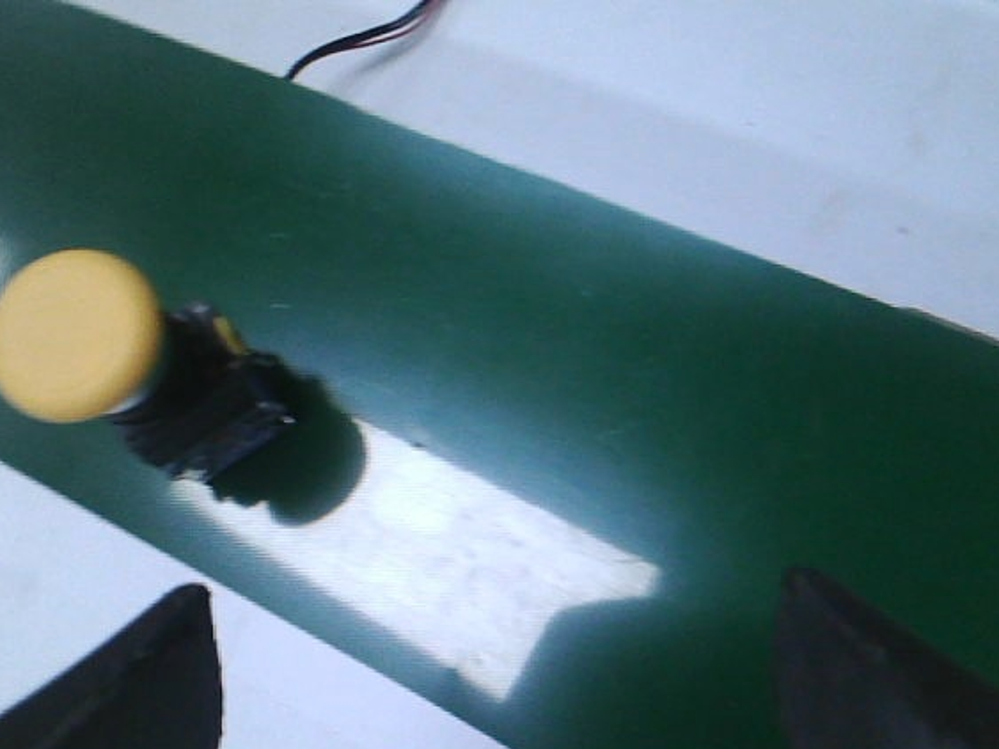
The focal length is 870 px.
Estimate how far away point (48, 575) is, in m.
0.33
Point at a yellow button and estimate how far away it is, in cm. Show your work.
Position in the image: (77, 327)
Edge pixels: (35, 261), (109, 410)
Size in the image = √((109 - 35)² + (410 - 261)²) = 166 px
Physical size ≈ 3.7 cm
Distance from the camera = focal length × physical size / size in the image = 870 × 3.7 / 166 = 19.4 cm
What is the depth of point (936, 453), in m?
0.22
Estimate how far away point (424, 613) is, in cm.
23.0
